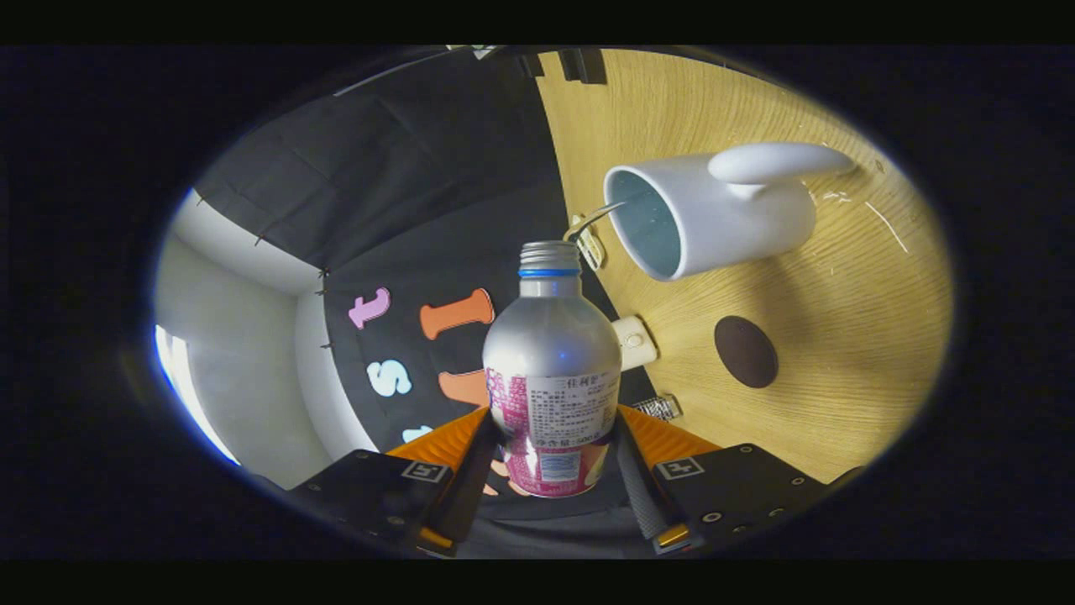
When a scanner sweeps this picture from top to bottom, does it reach the silver bottle at <550, 355> earlier than the white mug? no
The white mug never gets reached by a sideways scan starting at the image centre if the scan goes which way, right or left? left
If the silver bottle at <550, 355> tows the white mug behind it, which way is the pair heading in the image, left or right? left
Scanning this photo from top to bottom, which of the silver bottle at <550, 355> or the white mug do you reach last? the silver bottle
